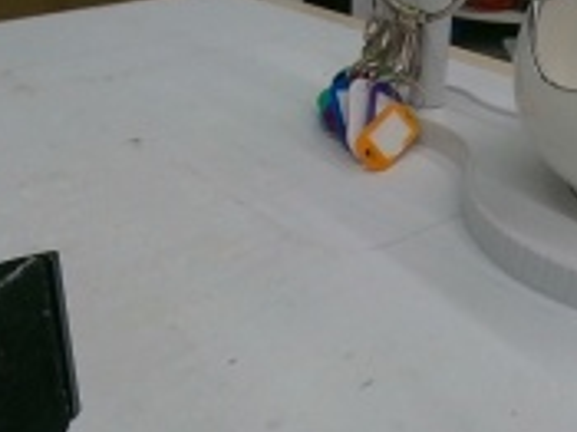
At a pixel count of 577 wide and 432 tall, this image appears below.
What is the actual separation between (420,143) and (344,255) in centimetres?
11.9

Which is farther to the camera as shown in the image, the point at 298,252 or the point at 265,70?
the point at 265,70

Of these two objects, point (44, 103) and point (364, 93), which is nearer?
point (364, 93)

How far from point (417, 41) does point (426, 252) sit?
0.488 ft

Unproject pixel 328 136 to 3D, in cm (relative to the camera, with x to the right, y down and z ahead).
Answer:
(2.2, -4.2, 38.7)

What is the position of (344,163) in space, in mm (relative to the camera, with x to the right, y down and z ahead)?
(29, -26, 360)

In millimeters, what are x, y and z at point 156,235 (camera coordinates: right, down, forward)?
(-54, 8, 302)

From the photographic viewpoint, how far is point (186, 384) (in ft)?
0.730

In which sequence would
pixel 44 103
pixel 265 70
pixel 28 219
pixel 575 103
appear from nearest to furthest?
pixel 575 103
pixel 28 219
pixel 44 103
pixel 265 70

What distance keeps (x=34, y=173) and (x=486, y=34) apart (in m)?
2.626

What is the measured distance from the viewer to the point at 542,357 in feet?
0.746

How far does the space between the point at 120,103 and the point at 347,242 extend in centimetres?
21.0

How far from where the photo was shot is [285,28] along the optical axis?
601mm

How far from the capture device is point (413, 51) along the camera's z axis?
388mm

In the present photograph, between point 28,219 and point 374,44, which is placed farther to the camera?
point 374,44

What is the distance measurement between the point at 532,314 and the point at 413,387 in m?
0.059

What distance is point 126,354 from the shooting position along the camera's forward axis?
0.776ft

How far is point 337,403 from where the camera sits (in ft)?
0.696

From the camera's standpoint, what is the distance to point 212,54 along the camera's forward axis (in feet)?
1.743

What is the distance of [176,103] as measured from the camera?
441 millimetres

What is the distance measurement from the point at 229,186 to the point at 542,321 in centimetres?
15.9

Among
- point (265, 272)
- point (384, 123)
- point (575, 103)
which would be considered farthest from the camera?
point (384, 123)

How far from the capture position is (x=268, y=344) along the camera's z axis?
23.8 cm
